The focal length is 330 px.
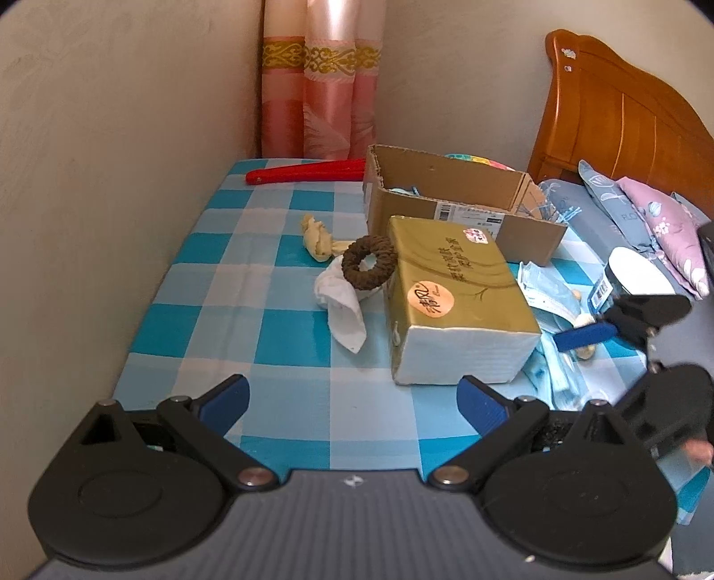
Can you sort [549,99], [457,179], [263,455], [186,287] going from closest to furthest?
[263,455]
[186,287]
[457,179]
[549,99]

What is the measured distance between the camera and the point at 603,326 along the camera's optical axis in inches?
8.04

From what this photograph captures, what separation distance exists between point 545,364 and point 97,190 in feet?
1.135

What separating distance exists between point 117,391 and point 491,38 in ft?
4.506

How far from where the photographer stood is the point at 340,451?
0.189m

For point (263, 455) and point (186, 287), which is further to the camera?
point (186, 287)

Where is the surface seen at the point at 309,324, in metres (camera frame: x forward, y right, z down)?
(0.264, -0.035, 0.019)

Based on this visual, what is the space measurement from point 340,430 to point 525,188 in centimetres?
40.3

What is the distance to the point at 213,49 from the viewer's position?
0.988 feet

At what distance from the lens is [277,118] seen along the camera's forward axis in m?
0.589

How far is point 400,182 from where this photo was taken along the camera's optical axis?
1.392ft

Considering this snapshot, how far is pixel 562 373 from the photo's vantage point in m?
0.207

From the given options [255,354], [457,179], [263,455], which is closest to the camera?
[263,455]

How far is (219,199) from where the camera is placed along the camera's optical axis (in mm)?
407

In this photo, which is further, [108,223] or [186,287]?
[186,287]

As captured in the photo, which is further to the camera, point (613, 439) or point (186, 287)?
point (186, 287)

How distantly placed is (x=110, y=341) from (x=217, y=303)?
0.332 ft

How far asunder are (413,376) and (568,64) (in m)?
1.294

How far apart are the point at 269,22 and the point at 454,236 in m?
0.560

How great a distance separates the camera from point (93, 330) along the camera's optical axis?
0.175 m

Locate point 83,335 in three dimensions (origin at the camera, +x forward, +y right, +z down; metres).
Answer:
(0.164, -0.177, 0.023)

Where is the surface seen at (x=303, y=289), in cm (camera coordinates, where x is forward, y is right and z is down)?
(29.3, -4.4, -1.0)

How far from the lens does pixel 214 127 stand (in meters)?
0.378
